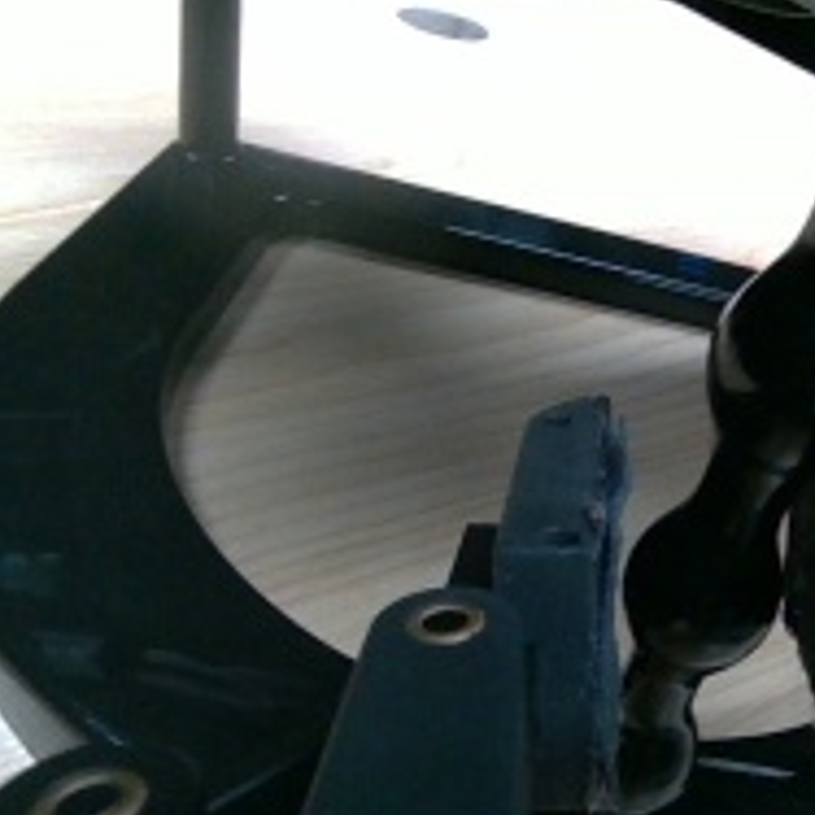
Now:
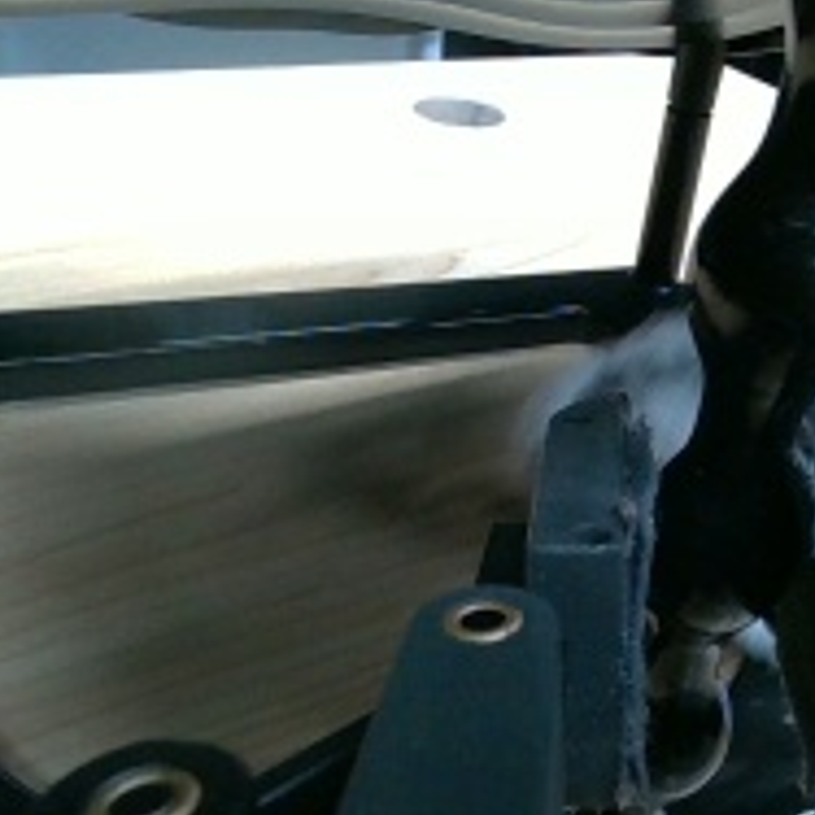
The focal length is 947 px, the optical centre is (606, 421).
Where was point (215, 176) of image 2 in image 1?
hidden
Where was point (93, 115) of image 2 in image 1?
out of view
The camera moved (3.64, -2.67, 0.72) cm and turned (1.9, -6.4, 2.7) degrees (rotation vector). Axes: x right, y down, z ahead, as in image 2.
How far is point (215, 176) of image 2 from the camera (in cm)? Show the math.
In image 1: hidden, so can't triangulate
Depth ~ 39.5 cm
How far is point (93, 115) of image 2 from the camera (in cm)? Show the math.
In image 1: out of view, so can't triangulate
Depth ~ 42.7 cm
